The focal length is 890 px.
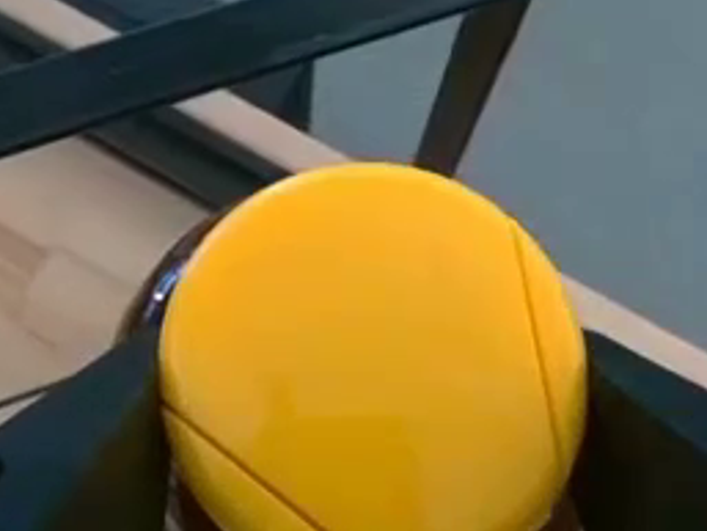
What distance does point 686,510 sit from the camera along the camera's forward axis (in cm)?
8.1

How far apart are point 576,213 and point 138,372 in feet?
3.998

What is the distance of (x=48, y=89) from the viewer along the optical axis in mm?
104

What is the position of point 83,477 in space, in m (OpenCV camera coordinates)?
(-0.021, 0.016, 0.070)

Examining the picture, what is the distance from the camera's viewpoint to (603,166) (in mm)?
1286

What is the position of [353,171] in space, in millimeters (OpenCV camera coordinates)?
(0, -10, 100)

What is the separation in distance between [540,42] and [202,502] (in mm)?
1324

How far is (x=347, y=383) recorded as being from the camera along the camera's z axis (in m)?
0.094

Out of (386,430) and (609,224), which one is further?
(609,224)

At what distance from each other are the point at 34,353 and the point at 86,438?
210 mm

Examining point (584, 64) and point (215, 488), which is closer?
point (215, 488)

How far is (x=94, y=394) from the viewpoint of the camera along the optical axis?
85 millimetres

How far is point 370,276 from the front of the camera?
9.7 centimetres

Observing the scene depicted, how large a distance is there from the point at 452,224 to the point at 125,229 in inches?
8.03

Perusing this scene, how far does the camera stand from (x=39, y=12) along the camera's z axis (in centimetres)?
28.8

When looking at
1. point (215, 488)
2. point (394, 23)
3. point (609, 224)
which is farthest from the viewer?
point (609, 224)

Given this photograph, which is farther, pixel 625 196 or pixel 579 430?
pixel 625 196

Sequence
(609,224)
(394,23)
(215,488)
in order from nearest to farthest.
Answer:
(215,488)
(394,23)
(609,224)

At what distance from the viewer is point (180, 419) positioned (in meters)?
0.093

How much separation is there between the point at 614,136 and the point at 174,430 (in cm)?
128.5

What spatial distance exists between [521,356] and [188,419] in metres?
0.035

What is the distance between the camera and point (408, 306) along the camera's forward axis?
0.316ft

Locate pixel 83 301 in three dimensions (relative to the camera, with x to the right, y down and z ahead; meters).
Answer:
(-0.085, 0.011, 0.277)
